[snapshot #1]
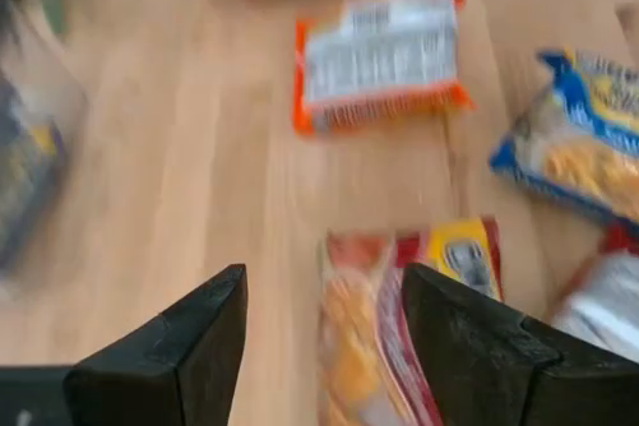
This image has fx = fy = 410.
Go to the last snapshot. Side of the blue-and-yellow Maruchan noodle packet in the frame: right.
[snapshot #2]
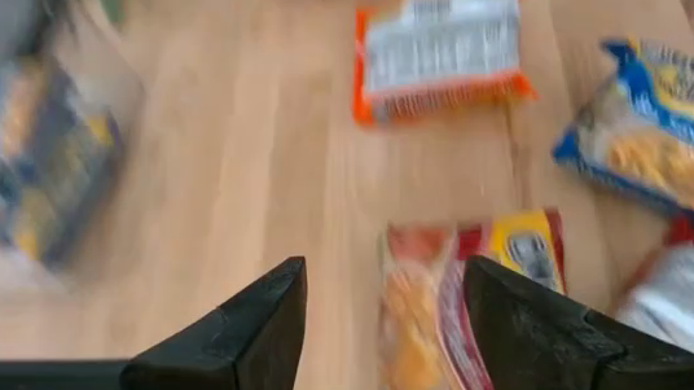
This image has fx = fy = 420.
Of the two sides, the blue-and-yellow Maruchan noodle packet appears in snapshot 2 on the right.
